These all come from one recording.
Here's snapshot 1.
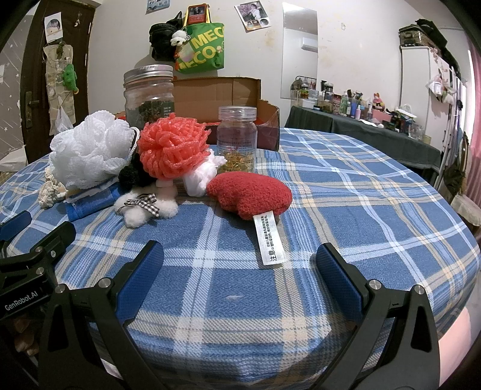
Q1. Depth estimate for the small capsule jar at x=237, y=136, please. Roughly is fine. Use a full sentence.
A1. Judging by eye, the small capsule jar at x=237, y=136 is 18 cm from the camera.

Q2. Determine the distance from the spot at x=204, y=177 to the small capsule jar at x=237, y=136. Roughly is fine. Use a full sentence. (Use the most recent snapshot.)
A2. A straight line from the spot at x=204, y=177 to the small capsule jar at x=237, y=136 would be 6 cm long.

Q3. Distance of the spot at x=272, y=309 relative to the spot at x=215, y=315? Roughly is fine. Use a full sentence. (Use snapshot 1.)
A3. As the crow flies, the spot at x=215, y=315 to the spot at x=272, y=309 is 3 cm.

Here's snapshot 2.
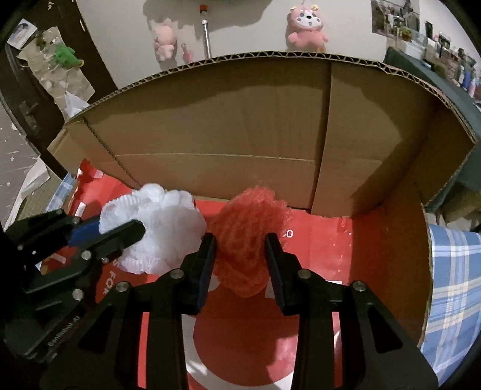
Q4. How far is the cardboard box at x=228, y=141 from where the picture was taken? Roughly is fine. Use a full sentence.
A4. The distance from the camera to the cardboard box at x=228, y=141 comes out to 11 cm.

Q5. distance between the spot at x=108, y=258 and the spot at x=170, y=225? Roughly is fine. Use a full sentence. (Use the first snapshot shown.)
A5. Going straight from the spot at x=108, y=258 to the spot at x=170, y=225 covers 5 cm.

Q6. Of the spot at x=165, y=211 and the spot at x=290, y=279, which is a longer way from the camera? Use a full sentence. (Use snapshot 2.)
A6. Measured from the camera, the farther of the spot at x=165, y=211 and the spot at x=290, y=279 is the spot at x=165, y=211.

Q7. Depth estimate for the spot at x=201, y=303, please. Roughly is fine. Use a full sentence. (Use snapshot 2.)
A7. The distance from the camera to the spot at x=201, y=303 comes out to 7 cm.

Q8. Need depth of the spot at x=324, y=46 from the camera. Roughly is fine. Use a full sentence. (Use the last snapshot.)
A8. The distance between the lens and the spot at x=324, y=46 is 59 cm.

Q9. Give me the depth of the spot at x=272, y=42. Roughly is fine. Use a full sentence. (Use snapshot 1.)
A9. The estimated depth of the spot at x=272, y=42 from the camera is 105 cm.

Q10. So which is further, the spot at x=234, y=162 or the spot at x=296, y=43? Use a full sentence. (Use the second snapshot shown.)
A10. Of the spot at x=234, y=162 and the spot at x=296, y=43, the one sitting further away is the spot at x=296, y=43.

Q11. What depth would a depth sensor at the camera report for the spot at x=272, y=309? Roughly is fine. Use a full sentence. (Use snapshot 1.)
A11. Looking through the camera, the spot at x=272, y=309 is about 8 cm away.

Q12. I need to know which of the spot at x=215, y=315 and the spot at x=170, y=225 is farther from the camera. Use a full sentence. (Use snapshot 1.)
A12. Between the spot at x=215, y=315 and the spot at x=170, y=225, the greater distance from the camera belongs to the spot at x=170, y=225.

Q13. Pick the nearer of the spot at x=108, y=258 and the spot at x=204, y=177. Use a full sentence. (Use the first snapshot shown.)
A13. In the depth comparison of the spot at x=108, y=258 and the spot at x=204, y=177, the closer one is the spot at x=108, y=258.

